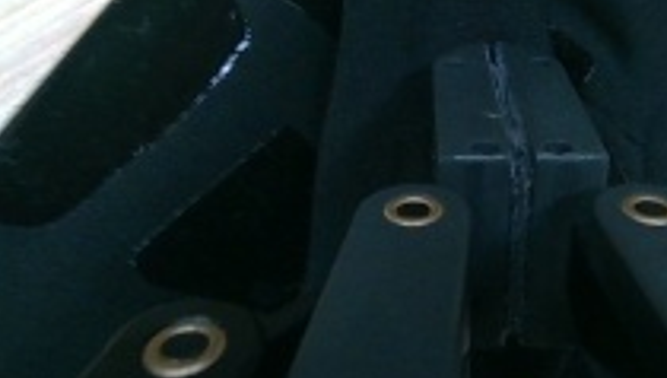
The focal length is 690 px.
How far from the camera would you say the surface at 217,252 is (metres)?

~0.104 metres

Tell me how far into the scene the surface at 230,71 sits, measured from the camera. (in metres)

~0.108 metres

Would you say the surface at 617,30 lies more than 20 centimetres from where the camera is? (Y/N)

N

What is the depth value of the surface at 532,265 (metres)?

~0.083 metres

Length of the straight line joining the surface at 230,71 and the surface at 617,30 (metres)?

~0.062 metres

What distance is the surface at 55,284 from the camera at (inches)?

~4.1 inches

